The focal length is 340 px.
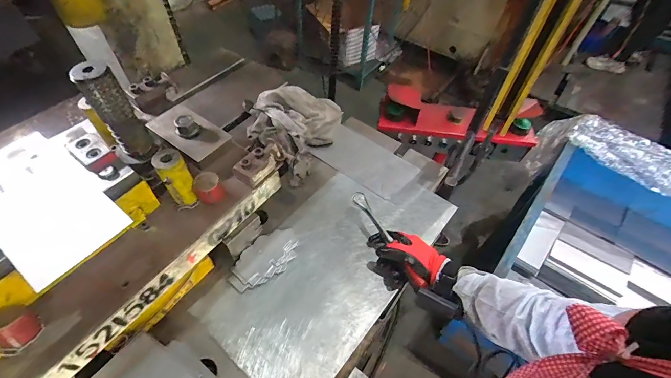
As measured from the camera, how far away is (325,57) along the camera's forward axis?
275.9 centimetres

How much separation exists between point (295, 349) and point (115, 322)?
10.38 inches

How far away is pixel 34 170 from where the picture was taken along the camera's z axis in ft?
1.582

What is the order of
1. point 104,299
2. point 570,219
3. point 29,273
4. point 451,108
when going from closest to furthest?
point 29,273 < point 104,299 < point 451,108 < point 570,219

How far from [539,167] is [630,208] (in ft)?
1.515

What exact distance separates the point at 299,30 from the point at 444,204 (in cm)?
238.3

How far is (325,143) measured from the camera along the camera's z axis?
2.664ft

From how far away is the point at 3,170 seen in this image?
480 millimetres

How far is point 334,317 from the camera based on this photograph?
1.908 feet

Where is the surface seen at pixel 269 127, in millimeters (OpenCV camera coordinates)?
(-161, -149, 821)

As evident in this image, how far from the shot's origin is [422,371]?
131.5cm

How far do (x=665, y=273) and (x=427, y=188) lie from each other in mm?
1284

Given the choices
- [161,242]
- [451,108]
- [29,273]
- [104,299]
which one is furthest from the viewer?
[451,108]

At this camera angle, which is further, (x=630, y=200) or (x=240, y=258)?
(x=630, y=200)

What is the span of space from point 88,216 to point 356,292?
0.426 m

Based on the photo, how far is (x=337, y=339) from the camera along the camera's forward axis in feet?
1.832

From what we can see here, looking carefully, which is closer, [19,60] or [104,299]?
[104,299]

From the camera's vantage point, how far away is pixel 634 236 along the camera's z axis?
4.697 feet

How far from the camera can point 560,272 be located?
1.317 metres

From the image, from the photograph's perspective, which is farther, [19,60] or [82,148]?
[19,60]

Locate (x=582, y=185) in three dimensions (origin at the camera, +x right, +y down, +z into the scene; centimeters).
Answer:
(108.4, -1.5, 147.5)

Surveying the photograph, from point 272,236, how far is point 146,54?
65.9cm

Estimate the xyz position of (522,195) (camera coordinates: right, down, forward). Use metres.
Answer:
(1.113, 0.041, 1.999)
